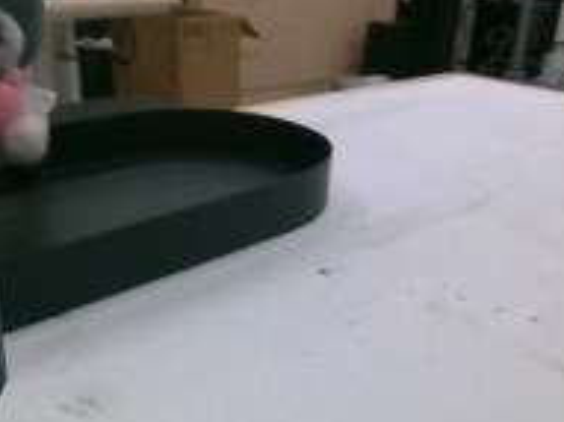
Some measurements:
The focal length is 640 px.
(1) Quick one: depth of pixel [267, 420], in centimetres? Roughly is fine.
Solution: about 20 centimetres
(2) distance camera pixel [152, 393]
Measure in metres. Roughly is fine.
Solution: about 0.21 metres
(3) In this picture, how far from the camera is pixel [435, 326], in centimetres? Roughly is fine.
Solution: about 25 centimetres
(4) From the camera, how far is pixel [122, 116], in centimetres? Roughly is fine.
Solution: about 41 centimetres
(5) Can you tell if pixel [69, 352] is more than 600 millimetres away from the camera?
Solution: no
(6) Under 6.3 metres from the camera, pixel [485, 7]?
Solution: yes
